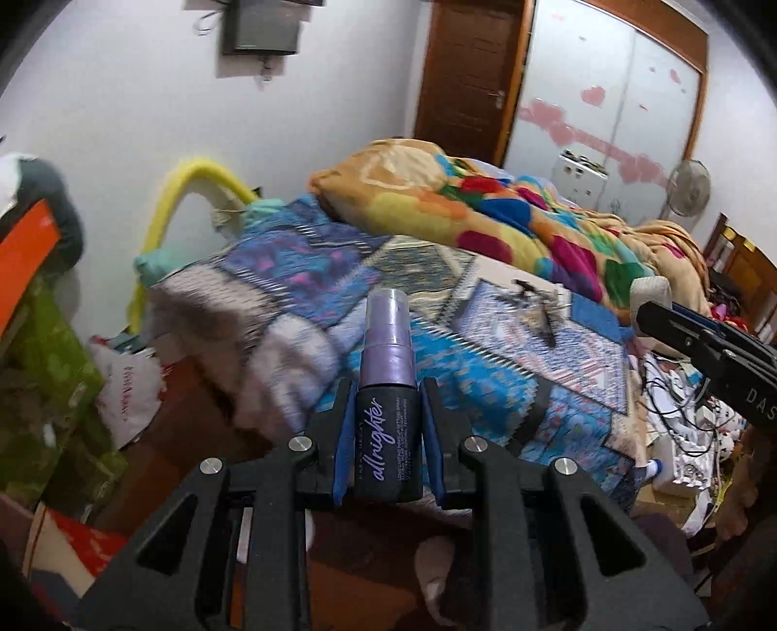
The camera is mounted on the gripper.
* **the dark purple spray bottle real width:** 23 mm
* **distance from camera to the dark purple spray bottle:** 93 mm
